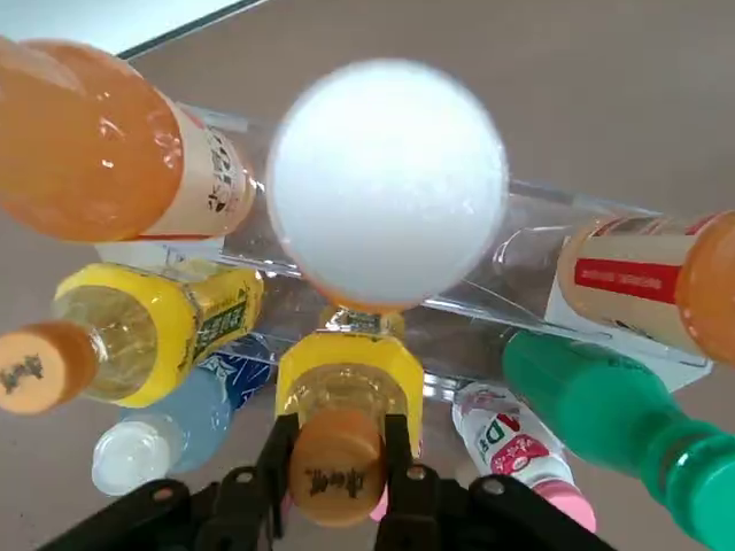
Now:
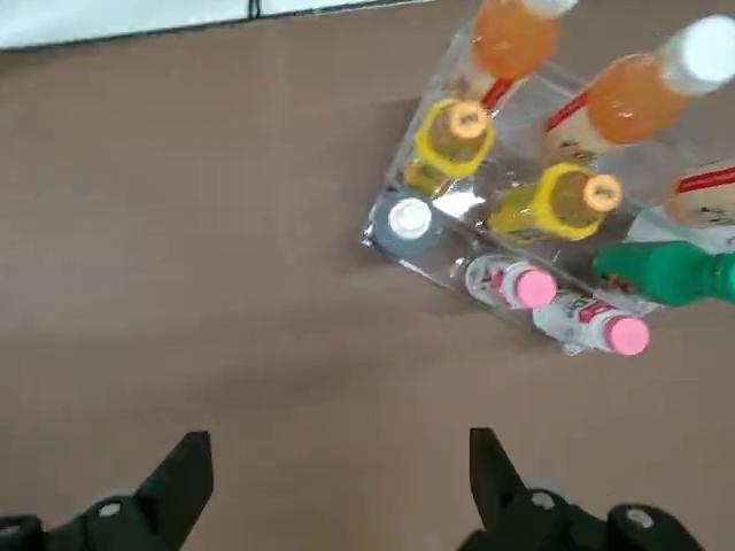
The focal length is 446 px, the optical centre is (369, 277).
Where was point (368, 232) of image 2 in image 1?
hidden
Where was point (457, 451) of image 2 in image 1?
out of view
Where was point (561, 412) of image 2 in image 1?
hidden
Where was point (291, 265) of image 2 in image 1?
hidden
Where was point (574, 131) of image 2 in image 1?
hidden
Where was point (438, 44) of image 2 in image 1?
[222, 90]
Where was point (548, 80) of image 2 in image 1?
hidden
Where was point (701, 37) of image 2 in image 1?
[311, 169]
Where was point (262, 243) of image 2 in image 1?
[69, 422]
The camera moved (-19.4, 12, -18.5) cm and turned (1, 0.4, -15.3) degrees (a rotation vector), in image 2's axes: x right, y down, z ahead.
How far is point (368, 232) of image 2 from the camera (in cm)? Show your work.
Same point in image 1: hidden, so can't triangulate
Depth by eye ≈ 63.6 cm
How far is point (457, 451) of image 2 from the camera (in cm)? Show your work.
Same point in image 1: out of view, so can't triangulate
Depth by eye ≈ 65.8 cm
